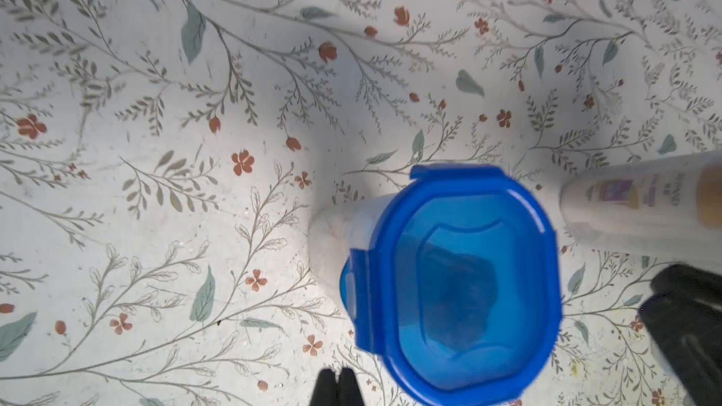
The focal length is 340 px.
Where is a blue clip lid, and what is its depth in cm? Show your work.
Pixel: (451, 287)
Endpoints: (395, 379), (531, 196)
Span in pixels = √((531 − 395)² + (379 − 196)²) = 228 px
Real span ≈ 8.1 cm
Depth = focal length × real span / span in pixels = 340 × 8.1 / 228 = 12.1 cm
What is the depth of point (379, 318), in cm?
11.2
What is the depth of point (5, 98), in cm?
20.9
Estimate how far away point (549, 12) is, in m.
0.335
